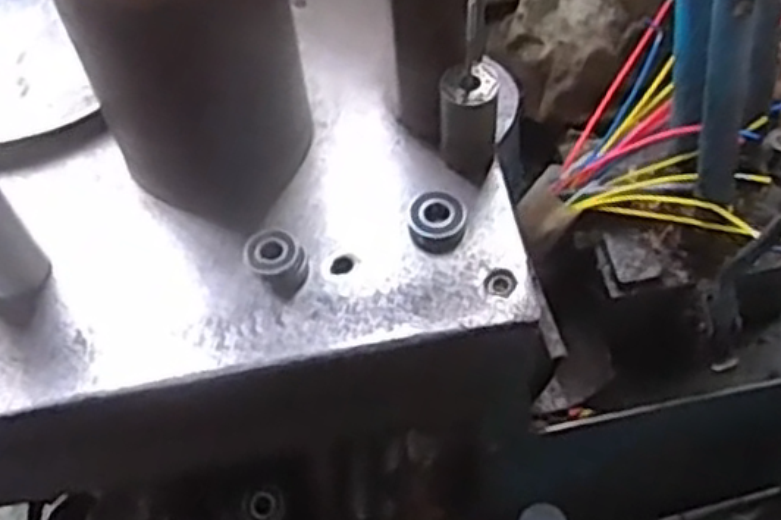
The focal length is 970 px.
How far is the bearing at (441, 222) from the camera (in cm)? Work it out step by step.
Endpoints: (437, 191), (437, 254)
Actual span ≈ 4.2 cm
Span in pixels = 254 - 191 = 63 px
Depth = focal length × actual span / span in pixels = 970 × 4.2 / 63 = 64.7 cm
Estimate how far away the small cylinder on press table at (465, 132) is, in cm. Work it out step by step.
Endpoints: (477, 65), (477, 185)
Actual span ≈ 8.1 cm
Span in pixels = 185 - 65 = 120 px
Depth = focal length × actual span / span in pixels = 970 × 8.1 / 120 = 65.5 cm
